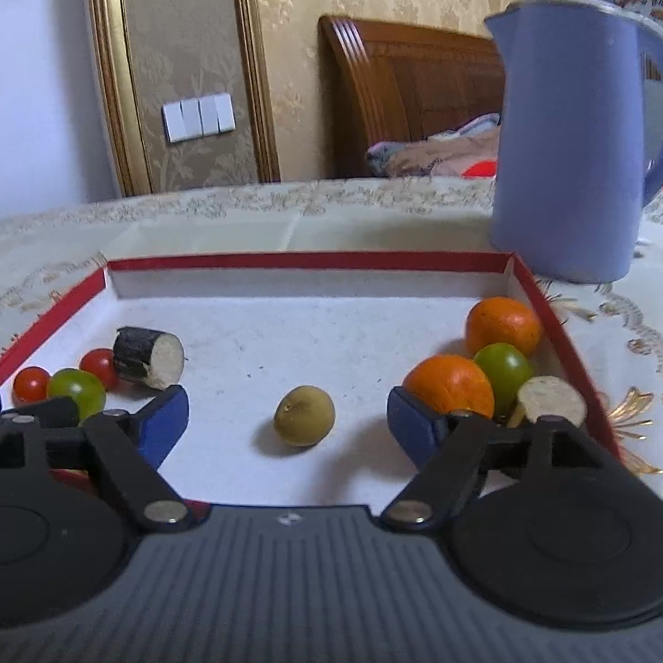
the small yellow-brown fruit seen at (304, 416) - width ... 3 cm
far object the green fruit seen at (506, 366) vs the tray ... the tray
